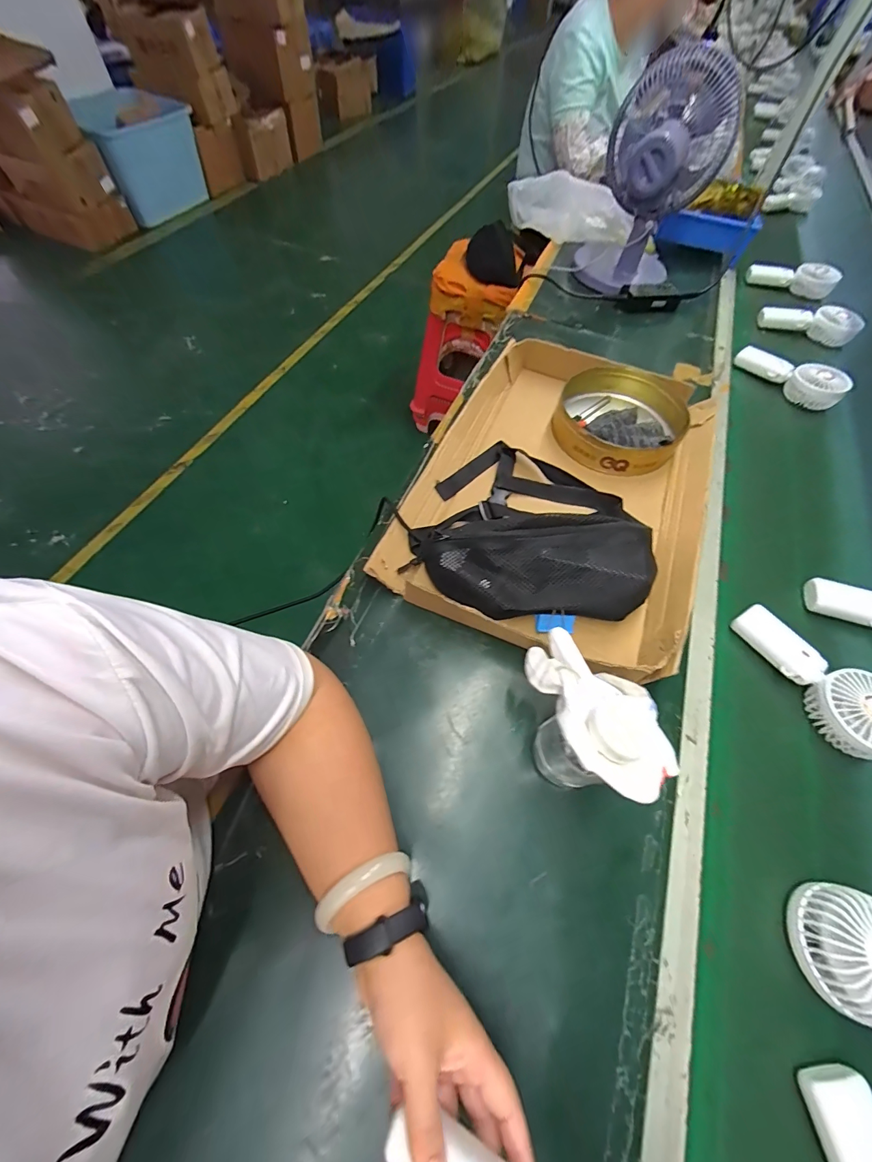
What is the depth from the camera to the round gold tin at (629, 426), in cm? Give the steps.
Edge pixels: (551, 419), (689, 419)
Real span parallel to the image plane ≈ 21.7 cm
Span in the image = 689 - 551 = 138 px
Focal length ≈ 390 px
Depth = focal length · real span / span in the image = 390 · 21.7 / 138 = 61.3 cm
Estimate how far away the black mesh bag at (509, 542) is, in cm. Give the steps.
Edge pixels: (395, 512), (618, 621)
Real span parallel to the image plane ≈ 31.6 cm
Span in the image = √((618 - 395)² + (621 - 512)²) = 248 px
Depth = focal length · real span / span in the image = 390 · 31.6 / 248 = 49.7 cm
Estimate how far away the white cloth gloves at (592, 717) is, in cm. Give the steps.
Edge pixels: (561, 628), (562, 785)
Real span parallel to the image plane ≈ 12.3 cm
Span in the image = √((562 - 561)² + (785 - 628)²) = 157 px
Depth = focal length · real span / span in the image = 390 · 12.3 / 157 = 30.6 cm
